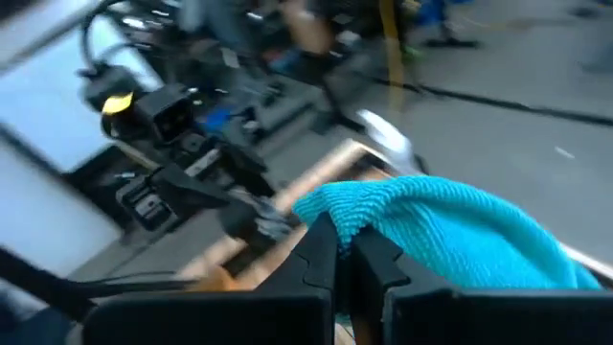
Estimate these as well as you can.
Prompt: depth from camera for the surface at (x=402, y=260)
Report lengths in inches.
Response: Looks like 2.8 in.

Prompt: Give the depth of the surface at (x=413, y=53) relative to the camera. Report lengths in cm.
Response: 330.9 cm.

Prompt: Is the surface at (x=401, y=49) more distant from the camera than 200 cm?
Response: yes

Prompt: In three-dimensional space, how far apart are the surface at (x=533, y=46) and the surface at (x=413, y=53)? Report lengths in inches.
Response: I'd say 44.6 in.

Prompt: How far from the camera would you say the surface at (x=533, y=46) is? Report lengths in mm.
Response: The camera is 2443 mm from the surface at (x=533, y=46).

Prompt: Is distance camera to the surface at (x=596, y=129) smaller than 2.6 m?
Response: yes

